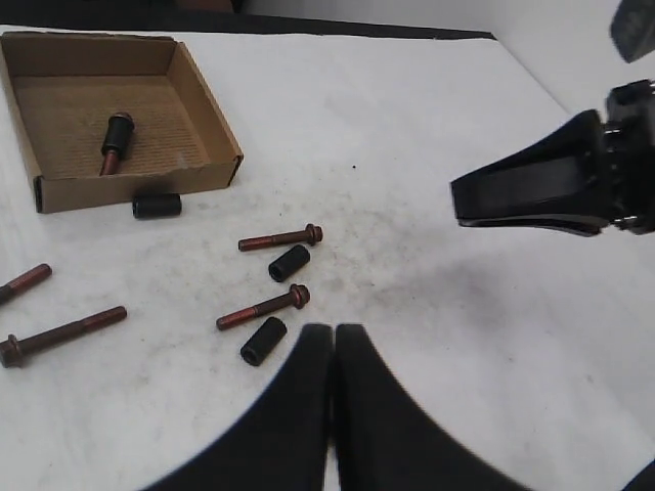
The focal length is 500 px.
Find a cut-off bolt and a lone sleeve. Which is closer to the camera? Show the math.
Cut-off bolt: at (24, 282), depth ≈ 32.4 cm
Lone sleeve: at (158, 208), depth ≈ 39.2 cm
Compare the depths: 32.4 < 39.2
Closer: cut-off bolt
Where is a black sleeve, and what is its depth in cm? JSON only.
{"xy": [264, 341], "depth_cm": 35.4}
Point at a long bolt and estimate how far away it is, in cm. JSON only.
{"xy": [63, 335], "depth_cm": 31.4}
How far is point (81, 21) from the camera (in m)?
0.504
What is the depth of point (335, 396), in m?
0.105
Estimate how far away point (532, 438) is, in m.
0.411
